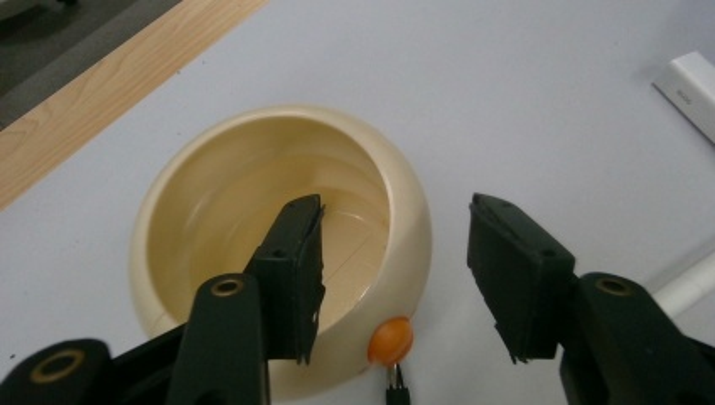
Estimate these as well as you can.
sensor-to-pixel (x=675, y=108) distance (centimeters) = 22.8
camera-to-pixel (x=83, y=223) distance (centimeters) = 23.5
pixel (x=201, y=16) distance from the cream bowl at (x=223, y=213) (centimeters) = 27.1
